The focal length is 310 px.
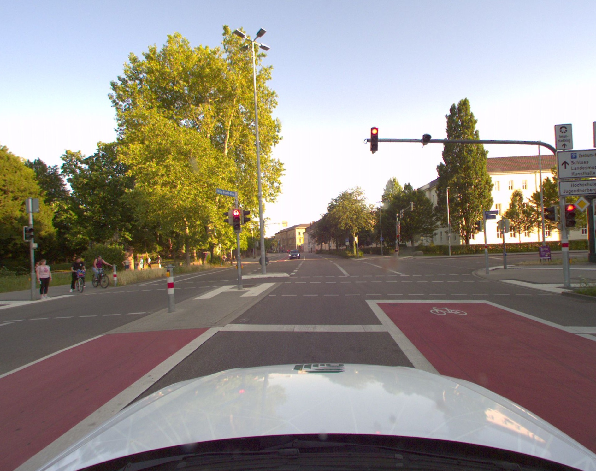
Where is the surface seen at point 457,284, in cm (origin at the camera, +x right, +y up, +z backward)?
(663, -201, -1219)

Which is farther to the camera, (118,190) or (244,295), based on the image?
(118,190)

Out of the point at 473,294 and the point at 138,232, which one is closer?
the point at 473,294

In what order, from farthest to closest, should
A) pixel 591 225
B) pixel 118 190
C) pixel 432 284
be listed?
pixel 118 190
pixel 591 225
pixel 432 284

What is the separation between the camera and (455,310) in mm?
7129

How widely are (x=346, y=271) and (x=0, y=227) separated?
3126 cm

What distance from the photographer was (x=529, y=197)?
51.4 m

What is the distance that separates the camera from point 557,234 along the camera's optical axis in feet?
167

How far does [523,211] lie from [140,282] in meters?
46.7

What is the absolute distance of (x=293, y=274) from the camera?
18.6m

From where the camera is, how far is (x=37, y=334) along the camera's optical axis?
6815 millimetres

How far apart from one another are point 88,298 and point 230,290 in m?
6.15

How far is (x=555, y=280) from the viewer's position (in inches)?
468

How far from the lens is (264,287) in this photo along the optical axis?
1254 centimetres

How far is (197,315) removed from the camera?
7549 millimetres

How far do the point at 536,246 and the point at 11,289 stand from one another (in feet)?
163

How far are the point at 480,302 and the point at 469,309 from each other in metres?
1.26

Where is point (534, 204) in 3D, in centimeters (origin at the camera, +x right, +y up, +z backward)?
(3461, 444, -4300)

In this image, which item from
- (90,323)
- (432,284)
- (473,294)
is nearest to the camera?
(90,323)

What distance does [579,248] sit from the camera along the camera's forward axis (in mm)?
35758

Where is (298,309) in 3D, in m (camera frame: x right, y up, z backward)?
(0.05, -1.85, -7.74)

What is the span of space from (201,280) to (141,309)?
9603 millimetres

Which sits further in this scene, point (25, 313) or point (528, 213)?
point (528, 213)
